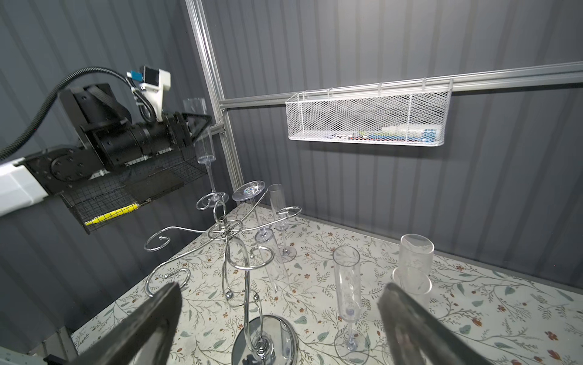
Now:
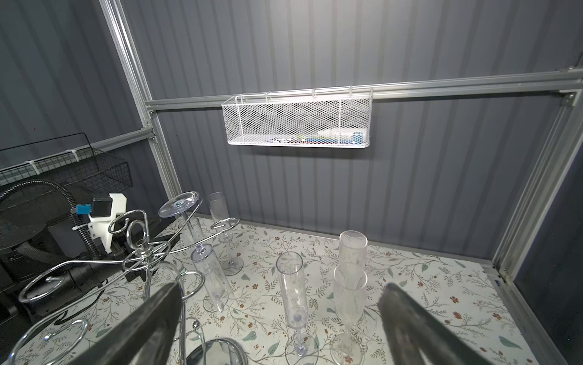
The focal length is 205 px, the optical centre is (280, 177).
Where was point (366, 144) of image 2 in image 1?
[440, 142]
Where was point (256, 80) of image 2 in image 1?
[318, 77]
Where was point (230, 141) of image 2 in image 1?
[290, 137]
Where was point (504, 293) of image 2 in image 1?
out of view
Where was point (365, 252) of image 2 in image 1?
[430, 260]
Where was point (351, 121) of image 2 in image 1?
[423, 117]
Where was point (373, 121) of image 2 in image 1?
[450, 116]
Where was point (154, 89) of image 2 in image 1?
[226, 90]
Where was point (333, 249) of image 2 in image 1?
[390, 253]
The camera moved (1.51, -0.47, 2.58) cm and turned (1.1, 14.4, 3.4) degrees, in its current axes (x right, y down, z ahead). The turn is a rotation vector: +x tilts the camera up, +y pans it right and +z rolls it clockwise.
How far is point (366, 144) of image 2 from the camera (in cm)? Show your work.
Match in image 1: (440, 142)
Lens distortion: small
Corrected for the turn = (440, 142) rotated by (-1.1, -14.4, -3.4) degrees = (367, 144)
Disparity in x = 367 − 366 = 1 px, too small to triangulate
Estimated depth ≈ 48.6 cm
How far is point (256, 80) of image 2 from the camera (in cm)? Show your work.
Match in image 1: (318, 77)
Lens distortion: small
Corrected for the turn = (318, 77) rotated by (-1.1, -14.4, -3.4) degrees = (260, 82)
Disparity in x = 260 − 256 = 4 px, too small to triangulate
Estimated depth ≈ 63.0 cm
